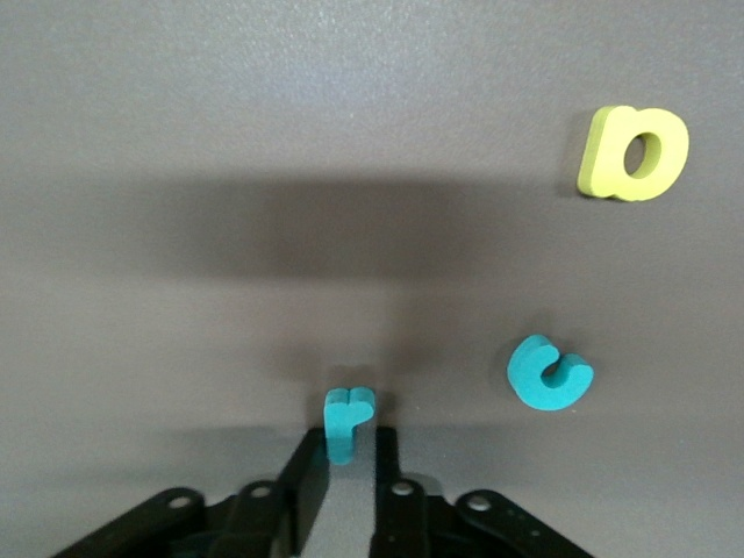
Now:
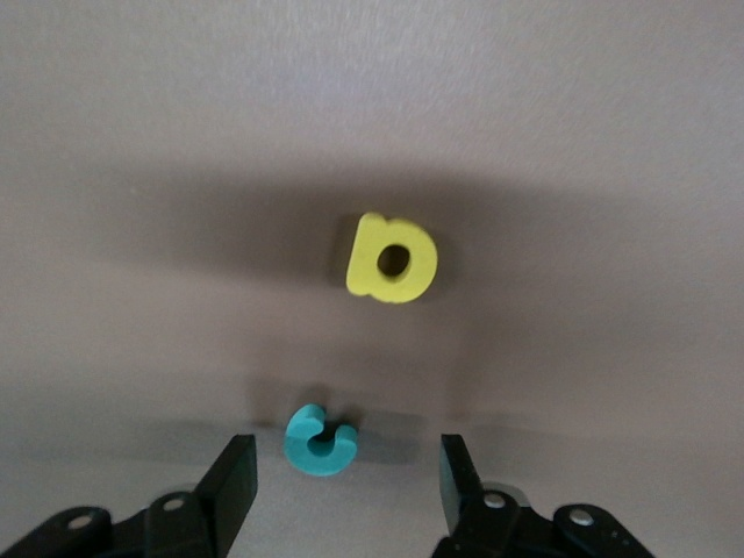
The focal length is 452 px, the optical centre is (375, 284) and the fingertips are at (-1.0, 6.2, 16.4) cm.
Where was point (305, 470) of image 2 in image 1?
[537, 405]
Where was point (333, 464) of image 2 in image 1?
[569, 394]
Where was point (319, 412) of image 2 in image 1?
[546, 340]
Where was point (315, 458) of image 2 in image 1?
[549, 389]
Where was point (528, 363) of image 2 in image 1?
out of view
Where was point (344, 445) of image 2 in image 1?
[580, 371]
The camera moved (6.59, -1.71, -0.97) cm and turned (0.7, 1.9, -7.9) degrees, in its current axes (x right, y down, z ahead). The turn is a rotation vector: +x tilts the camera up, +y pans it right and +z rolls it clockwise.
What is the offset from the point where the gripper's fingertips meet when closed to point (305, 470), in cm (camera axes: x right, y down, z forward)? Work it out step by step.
Match in image 1: (537, 405)
Lens distortion: small
Corrected for the turn = (537, 405) rotated by (-0.7, -1.9, 7.9) degrees = (503, 430)
Disparity in x = 503 - 305 = 198 px
Pixels from centre = 503 - 375 = 128 px
Depth = (focal length * move right - pixels from centre * move ahead) / disparity = (452 * 6.59 - 128 * (-0.97)) / 198 = (2978.68 - (-124.16)) / 198 = 3102.84 / 198 = 15.7 cm
Right of the camera = (x - centre x) * depth / focal length = (305 - 375) * 15.7 / 452 = -2.4 cm
Down from the camera = (y - centre y) * depth / focal length = (470 - 284) * 15.7 / 452 = 6.5 cm
Offset = (right, down, depth) - fingertips = (-2.4, 6.5, 15.7) - (-1.0, 6.2, 16.4) = (-1.4, 0.3, -0.7) cm
Is that point where the fingertips would close? yes
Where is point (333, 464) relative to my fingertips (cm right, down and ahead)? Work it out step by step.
Match in image 1: (569, 394)
Lens distortion: small
Corrected for the turn = (569, 394) rotated by (-0.7, -1.9, 7.9) degrees = (535, 423)
Disparity in x = 535 - 333 = 202 px
Pixels from centre = 535 - 375 = 160 px
Depth = (focal length * move right - pixels from centre * move ahead) / disparity = (452 * 6.59 - 160 * (-0.97)) / 202 = (2978.68 - (-155.2)) / 202 = 3133.88 / 202 = 15.5 cm
Right of the camera = (x - centre x) * depth / focal length = (333 - 375) * 15.5 / 452 = -1.4 cm
Down from the camera = (y - centre y) * depth / focal length = (464 - 284) * 15.5 / 452 = 6.2 cm
Offset = (right, down, depth) - fingertips = (-1.4, 6.2, 15.5) - (-1.0, 6.2, 16.4) = (-0.4, 0.0, -0.9) cm
Is that point where the fingertips would close? yes
